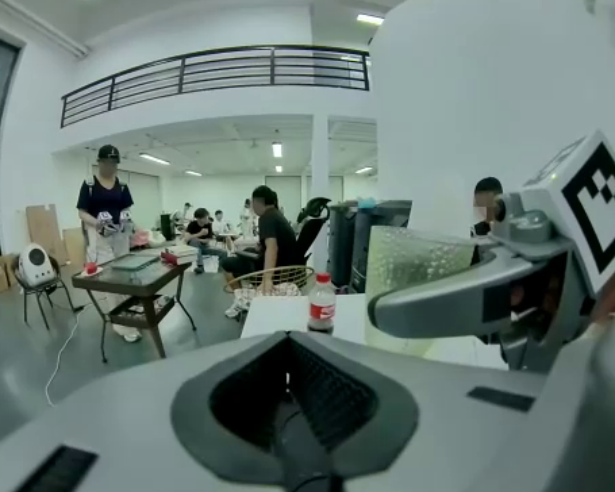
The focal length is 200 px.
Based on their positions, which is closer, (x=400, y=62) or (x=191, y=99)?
(x=400, y=62)

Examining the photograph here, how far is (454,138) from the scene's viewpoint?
1.457 meters

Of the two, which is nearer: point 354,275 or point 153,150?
point 354,275

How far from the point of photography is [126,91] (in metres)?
2.196

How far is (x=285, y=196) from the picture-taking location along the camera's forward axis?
696.9cm

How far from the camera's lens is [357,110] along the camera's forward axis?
267.6 cm

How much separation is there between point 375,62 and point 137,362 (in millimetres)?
4554

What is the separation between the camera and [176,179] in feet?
19.800

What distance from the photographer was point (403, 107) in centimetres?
206.4

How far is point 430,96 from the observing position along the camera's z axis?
5.264 feet

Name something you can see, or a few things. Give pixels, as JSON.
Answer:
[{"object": "cup", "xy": [419, 277]}]

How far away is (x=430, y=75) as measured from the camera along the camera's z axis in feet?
4.935

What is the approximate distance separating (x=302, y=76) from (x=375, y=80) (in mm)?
1155

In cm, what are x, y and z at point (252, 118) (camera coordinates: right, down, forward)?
(-79.3, -191.6, 262.4)

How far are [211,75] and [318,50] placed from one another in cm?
182.0

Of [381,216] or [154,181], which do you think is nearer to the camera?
[381,216]

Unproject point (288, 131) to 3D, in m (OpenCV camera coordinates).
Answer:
(-0.328, -2.223, 3.589)

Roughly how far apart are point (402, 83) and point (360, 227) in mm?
1987
